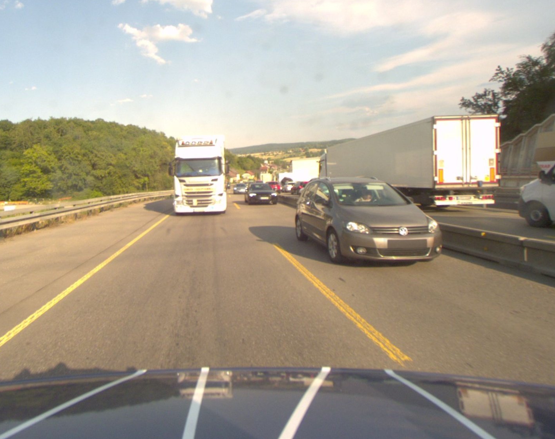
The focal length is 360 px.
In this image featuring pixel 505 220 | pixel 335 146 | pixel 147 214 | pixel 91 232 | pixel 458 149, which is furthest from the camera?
pixel 335 146

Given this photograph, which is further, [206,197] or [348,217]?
[206,197]

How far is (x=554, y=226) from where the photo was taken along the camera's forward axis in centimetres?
1136

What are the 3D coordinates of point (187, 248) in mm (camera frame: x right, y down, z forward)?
(-2388, 745, 9015)

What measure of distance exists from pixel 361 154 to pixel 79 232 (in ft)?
54.4

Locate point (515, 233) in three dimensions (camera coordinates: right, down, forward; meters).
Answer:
(6.30, 0.31, 11.48)

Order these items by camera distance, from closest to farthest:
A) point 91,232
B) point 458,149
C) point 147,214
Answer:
point 91,232 → point 458,149 → point 147,214

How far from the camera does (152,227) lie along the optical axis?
43.3ft

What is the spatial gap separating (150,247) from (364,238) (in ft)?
17.6

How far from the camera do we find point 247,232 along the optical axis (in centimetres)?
1176

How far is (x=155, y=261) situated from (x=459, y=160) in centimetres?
1321

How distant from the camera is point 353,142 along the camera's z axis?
2366 centimetres

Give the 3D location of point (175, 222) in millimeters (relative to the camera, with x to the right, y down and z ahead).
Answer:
(-4451, 144, 14709)

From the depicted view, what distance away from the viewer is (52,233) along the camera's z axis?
11.7 m

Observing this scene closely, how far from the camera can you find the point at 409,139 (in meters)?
17.4

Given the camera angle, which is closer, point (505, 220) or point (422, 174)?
point (505, 220)

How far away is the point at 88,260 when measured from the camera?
7.43 m

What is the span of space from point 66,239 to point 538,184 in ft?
45.9

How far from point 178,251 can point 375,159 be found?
14.9 m

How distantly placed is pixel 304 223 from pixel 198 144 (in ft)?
30.0

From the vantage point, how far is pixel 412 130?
1711cm

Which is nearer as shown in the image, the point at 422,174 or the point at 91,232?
the point at 91,232

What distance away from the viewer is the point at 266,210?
64.8ft
